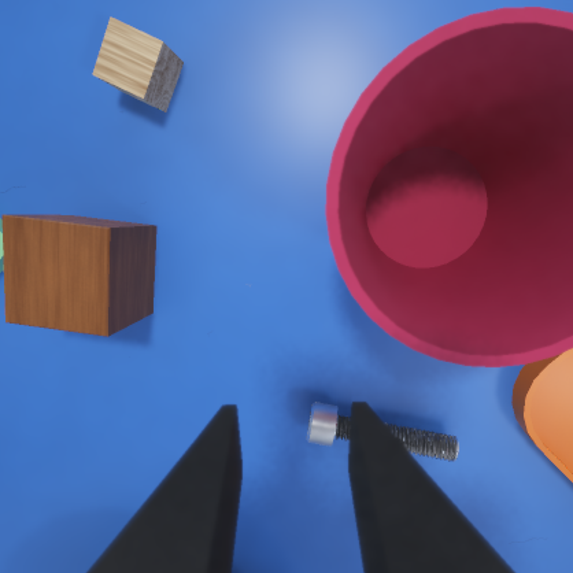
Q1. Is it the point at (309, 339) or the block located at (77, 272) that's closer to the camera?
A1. The block located at (77, 272)

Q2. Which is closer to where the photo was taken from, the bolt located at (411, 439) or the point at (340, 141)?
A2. The point at (340, 141)

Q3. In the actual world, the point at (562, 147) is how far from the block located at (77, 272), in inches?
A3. About 6.6 in

